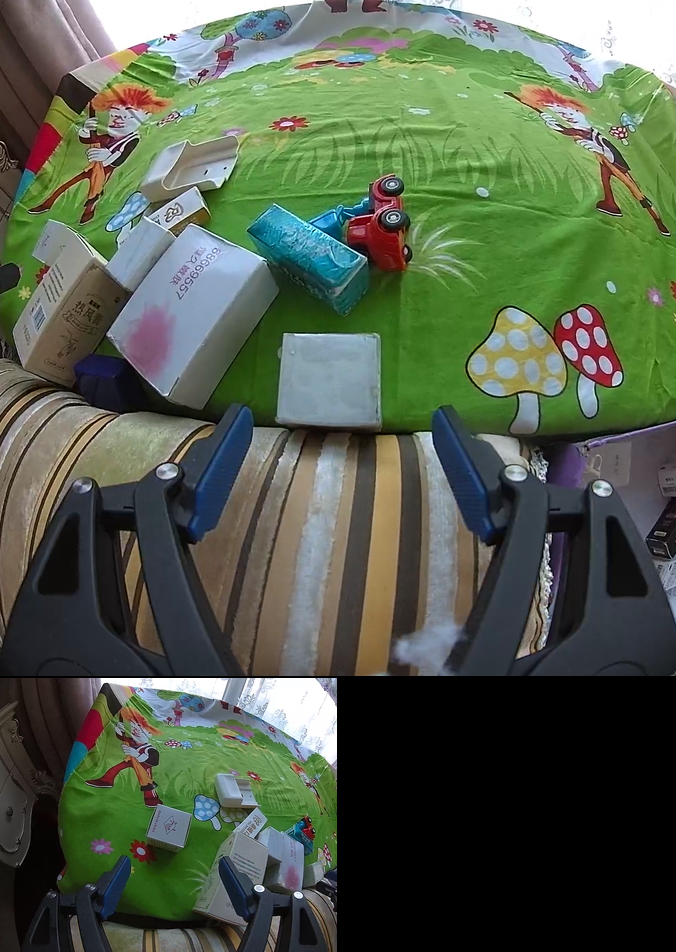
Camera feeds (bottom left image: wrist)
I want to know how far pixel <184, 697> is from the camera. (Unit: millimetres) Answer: Around 408mm.
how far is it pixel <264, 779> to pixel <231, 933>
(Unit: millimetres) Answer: roughly 329mm
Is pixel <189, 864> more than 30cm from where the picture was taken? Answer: No.
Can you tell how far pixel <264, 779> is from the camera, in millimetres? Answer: 298mm, roughly.
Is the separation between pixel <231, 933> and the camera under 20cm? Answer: Yes.
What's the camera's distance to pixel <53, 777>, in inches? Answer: Close to 17.6in.
